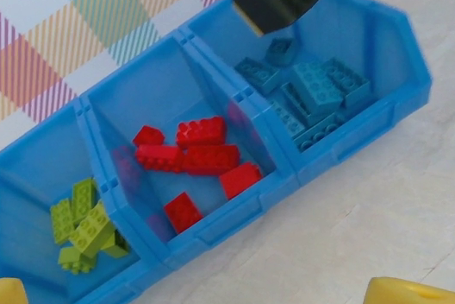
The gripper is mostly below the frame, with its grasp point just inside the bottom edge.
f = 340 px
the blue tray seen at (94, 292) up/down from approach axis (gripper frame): 0.181 m down.
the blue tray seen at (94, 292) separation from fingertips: 0.269 m.
